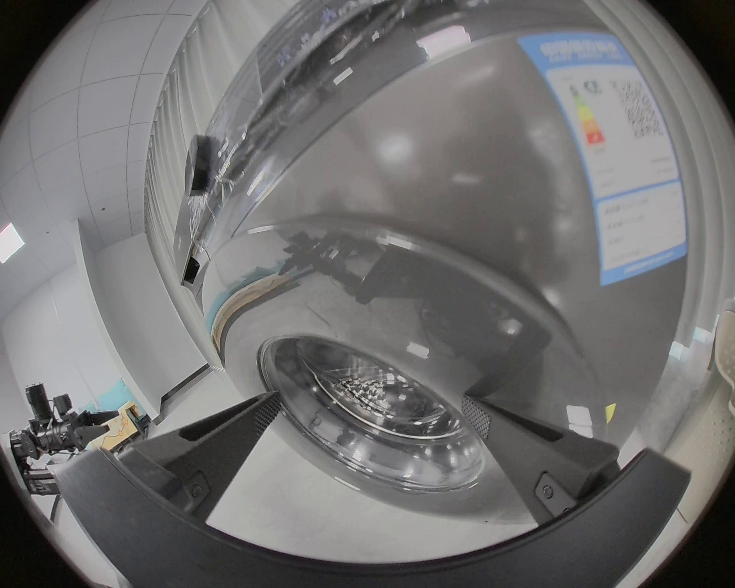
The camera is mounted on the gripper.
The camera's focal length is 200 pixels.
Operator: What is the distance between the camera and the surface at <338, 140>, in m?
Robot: Estimated at 0.075 metres.
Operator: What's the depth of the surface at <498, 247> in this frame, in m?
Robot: I'd say 0.067 metres.
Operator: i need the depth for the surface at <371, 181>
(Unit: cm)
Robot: I'd estimate 7.8 centimetres.
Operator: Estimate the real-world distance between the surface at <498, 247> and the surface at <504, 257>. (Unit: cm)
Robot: About 0.5 centimetres apart.
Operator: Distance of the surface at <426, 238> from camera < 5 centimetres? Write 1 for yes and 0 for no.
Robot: 0
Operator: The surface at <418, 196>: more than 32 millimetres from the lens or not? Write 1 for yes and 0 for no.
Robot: 1
